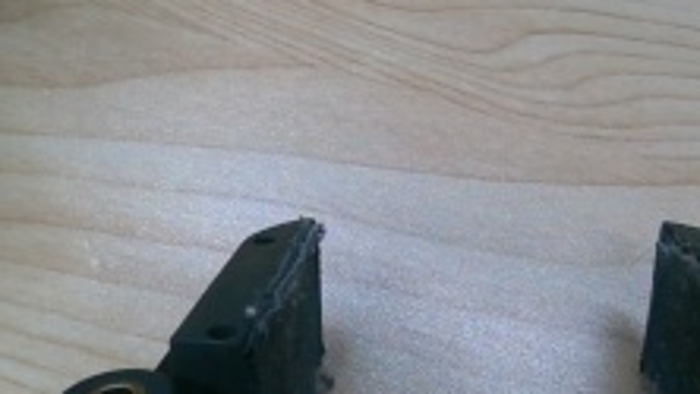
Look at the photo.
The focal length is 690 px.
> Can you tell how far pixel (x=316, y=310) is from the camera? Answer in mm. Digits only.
92
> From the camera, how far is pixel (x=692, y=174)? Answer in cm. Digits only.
12.0
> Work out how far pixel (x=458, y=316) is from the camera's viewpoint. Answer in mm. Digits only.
109
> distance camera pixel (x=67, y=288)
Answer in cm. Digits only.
11.9
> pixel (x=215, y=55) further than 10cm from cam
yes
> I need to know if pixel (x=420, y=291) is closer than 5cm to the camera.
no
